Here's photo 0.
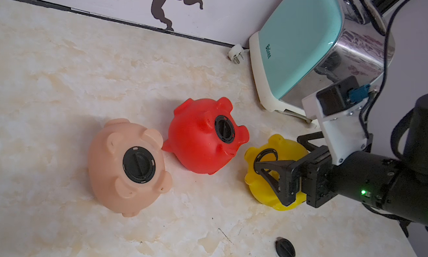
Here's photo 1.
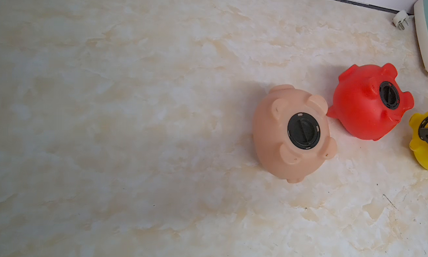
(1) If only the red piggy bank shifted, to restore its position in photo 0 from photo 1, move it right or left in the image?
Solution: left
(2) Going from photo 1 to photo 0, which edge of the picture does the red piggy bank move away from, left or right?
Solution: right
